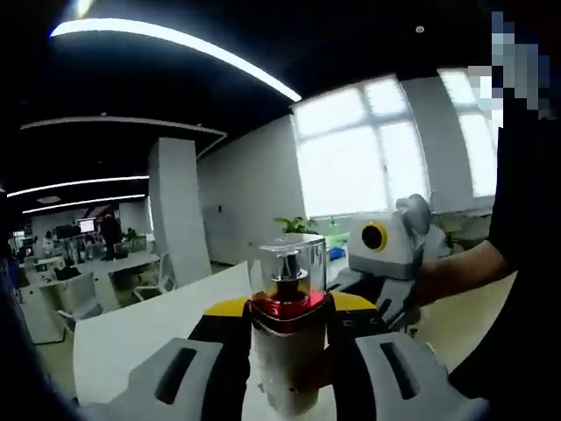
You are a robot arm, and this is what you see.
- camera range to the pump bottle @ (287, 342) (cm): 8
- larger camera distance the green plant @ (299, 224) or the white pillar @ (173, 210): white pillar
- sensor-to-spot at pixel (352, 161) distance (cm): 230
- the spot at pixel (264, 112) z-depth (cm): 297
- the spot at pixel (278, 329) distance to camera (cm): 8
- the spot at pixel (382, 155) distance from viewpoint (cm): 207
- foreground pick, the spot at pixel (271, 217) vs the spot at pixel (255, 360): spot at pixel (255, 360)
